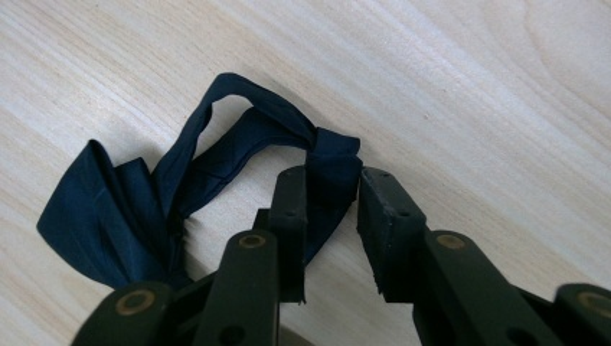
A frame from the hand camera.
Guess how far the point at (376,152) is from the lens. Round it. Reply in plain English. From the lens, the point at (376,152) is about 5 inches away.
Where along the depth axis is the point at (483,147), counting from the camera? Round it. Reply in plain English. The distance between the camera and the point at (483,147) comes out to 5 inches.
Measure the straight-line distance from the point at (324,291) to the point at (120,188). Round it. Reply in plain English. The 3D distance between the point at (324,291) and the point at (120,188) comes to 3 inches.
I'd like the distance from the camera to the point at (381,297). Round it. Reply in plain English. The point at (381,297) sits 5 inches from the camera.
